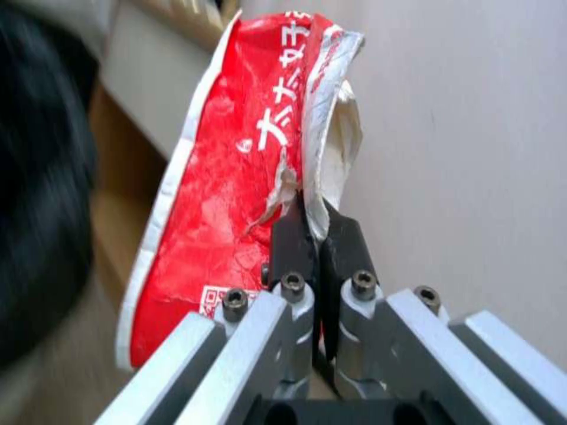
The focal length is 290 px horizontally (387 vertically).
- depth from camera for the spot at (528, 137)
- 515mm
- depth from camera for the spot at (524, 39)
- 526mm
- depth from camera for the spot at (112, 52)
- 561mm
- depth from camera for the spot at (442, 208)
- 588mm
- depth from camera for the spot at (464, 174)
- 569mm
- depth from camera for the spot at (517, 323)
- 511mm
